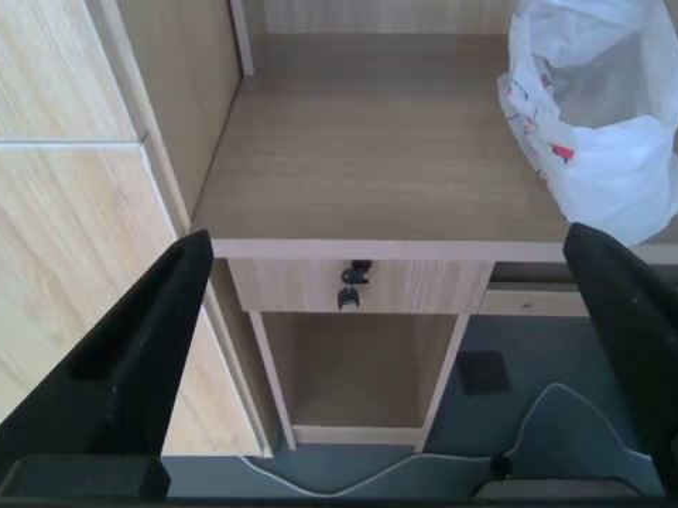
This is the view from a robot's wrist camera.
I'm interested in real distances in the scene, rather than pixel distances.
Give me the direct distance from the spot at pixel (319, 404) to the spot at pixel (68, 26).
Just about 79.2 cm.
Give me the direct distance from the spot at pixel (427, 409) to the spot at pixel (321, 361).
Just about 26.3 cm.
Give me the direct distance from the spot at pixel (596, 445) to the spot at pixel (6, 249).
Just about 112.3 cm.
